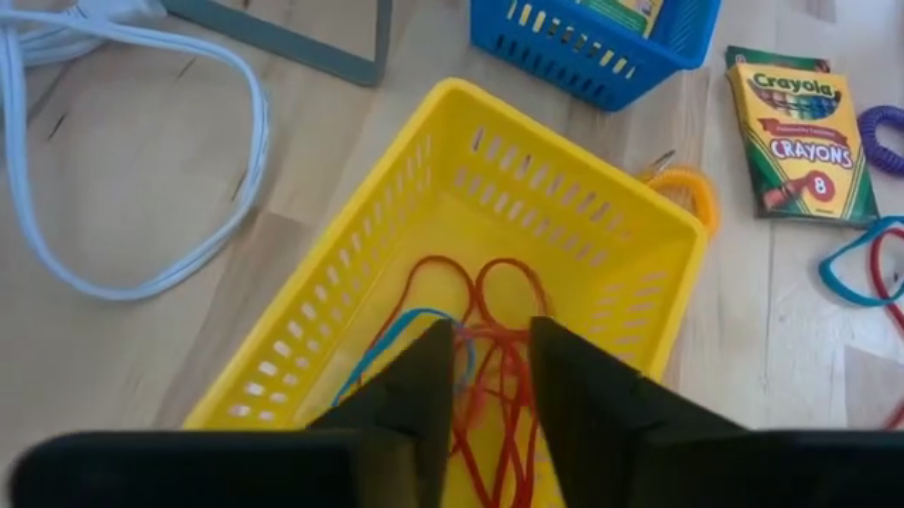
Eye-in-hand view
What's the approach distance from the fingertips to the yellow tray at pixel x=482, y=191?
Looks like 10.5 centimeters.
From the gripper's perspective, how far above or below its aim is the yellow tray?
1.4 centimeters up relative to the gripper axis.
